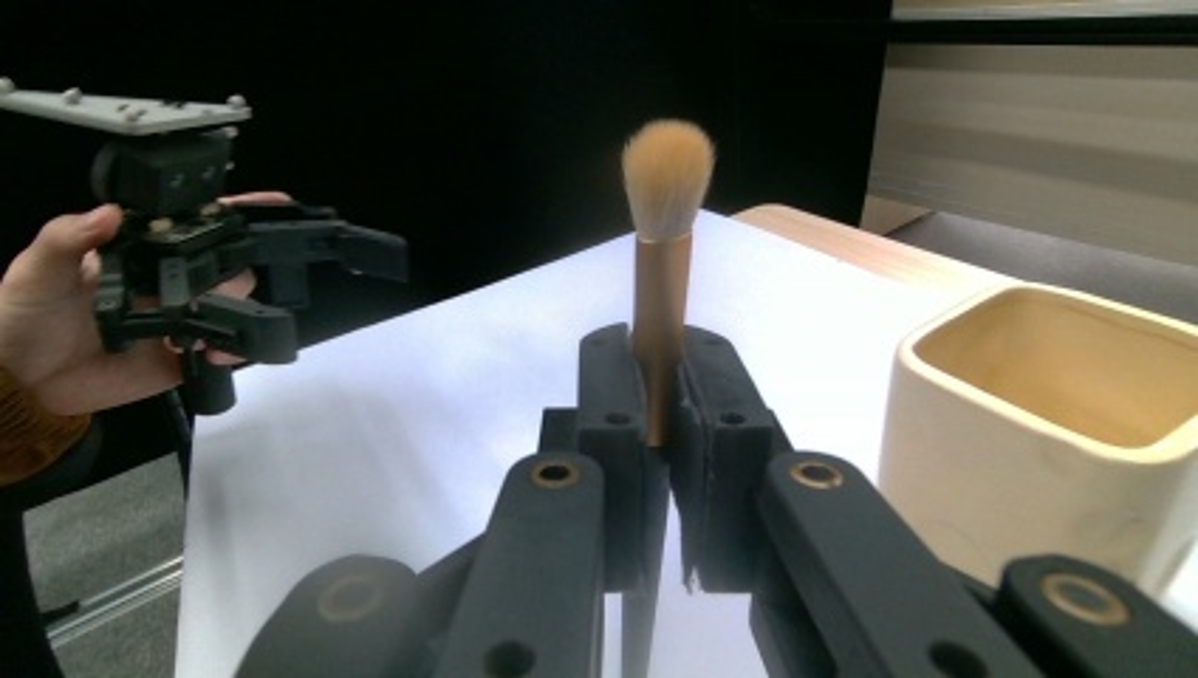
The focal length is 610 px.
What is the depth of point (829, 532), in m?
0.061
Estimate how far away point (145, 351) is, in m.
0.312
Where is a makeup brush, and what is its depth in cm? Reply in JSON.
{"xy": [668, 151], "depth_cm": 8.2}
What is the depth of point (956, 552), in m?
0.218
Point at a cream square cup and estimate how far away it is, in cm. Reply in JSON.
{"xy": [1041, 430], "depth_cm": 17.3}
